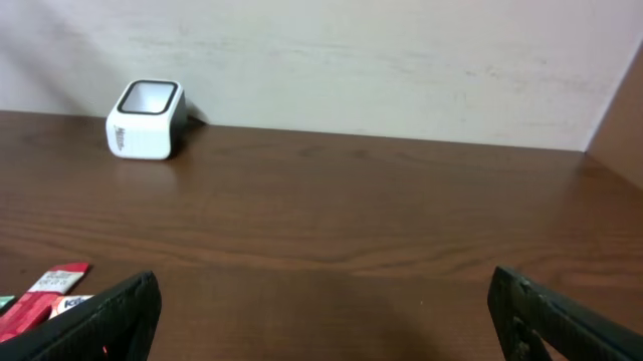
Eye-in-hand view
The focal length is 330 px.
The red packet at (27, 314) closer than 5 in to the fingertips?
No.
